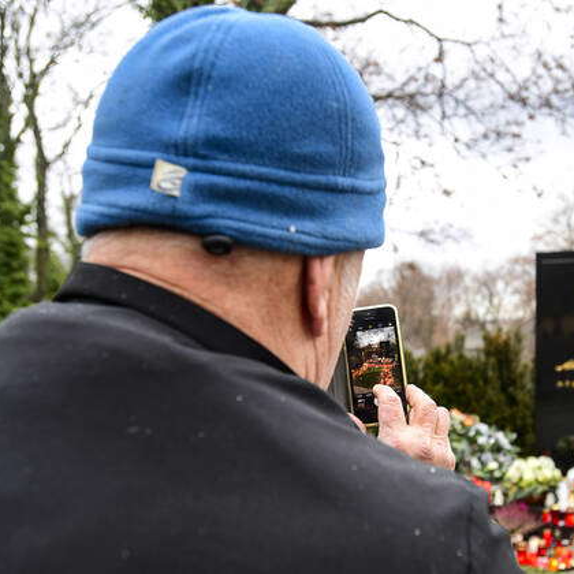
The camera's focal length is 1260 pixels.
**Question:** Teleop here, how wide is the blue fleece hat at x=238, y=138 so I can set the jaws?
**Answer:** 8.9 inches

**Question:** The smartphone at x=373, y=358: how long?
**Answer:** 5.2 inches

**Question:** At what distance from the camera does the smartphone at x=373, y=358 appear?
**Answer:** 55.1 inches

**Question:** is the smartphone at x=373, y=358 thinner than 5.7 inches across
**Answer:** Yes

